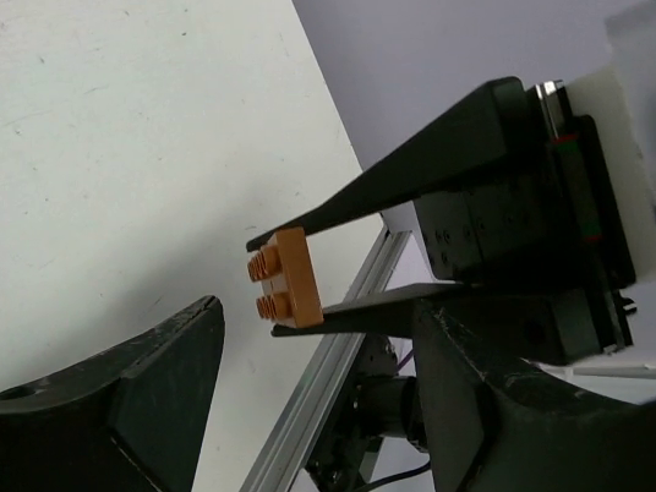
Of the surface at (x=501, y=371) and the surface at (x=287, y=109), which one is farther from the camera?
surface at (x=287, y=109)

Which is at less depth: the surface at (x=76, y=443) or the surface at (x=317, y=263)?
surface at (x=76, y=443)

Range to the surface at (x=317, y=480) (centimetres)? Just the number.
43.6

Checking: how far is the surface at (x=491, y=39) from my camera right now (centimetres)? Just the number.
53.1

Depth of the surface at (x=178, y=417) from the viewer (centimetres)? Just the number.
10.6

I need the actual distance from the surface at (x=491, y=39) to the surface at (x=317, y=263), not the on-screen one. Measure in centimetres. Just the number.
31.5

